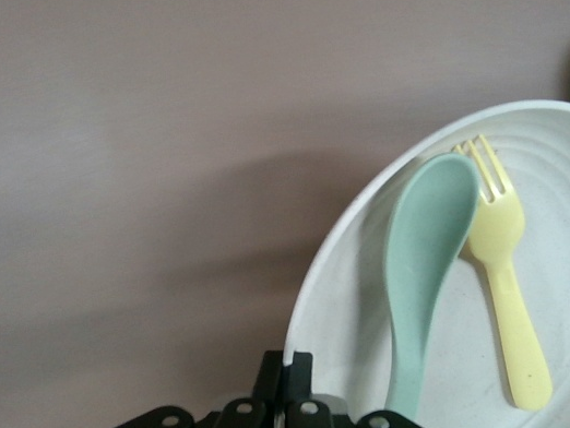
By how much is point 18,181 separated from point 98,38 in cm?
9.4

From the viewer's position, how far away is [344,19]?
264 millimetres

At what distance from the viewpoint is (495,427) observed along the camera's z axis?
0.634 ft

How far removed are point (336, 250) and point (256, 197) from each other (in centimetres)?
12.8

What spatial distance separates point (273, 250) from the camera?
0.281 m

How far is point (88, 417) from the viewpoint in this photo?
0.281 metres

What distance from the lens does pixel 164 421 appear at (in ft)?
0.358

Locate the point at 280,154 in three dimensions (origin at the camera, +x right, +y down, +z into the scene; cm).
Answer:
(-0.3, -3.8, 27.2)

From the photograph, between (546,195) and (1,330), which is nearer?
(546,195)

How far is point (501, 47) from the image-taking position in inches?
10.99

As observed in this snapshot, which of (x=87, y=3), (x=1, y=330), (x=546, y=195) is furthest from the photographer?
(x=1, y=330)

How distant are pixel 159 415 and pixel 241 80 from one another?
202 millimetres

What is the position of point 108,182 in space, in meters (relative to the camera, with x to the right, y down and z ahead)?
(-0.105, -0.018, 0.261)

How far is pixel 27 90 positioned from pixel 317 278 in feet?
0.678

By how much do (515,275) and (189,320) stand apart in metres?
0.198

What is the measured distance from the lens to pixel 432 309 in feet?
0.509

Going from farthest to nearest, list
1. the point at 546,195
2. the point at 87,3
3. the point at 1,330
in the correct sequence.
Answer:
the point at 1,330 → the point at 87,3 → the point at 546,195

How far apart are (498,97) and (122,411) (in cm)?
33.2

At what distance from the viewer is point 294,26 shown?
0.856ft

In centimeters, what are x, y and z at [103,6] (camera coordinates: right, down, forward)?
(-10.1, -11.6, 24.6)

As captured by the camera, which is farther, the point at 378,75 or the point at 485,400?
the point at 378,75

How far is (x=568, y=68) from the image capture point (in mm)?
287
